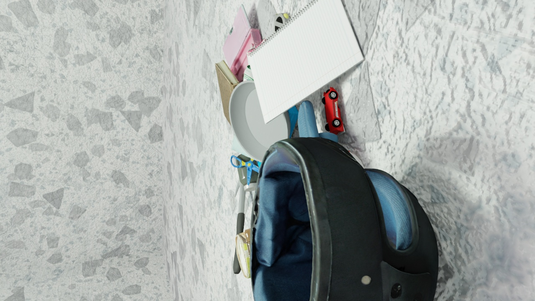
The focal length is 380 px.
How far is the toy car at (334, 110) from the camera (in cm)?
74.0
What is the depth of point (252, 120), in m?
0.96
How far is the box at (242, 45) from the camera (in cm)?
116.3
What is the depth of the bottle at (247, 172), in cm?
115.0
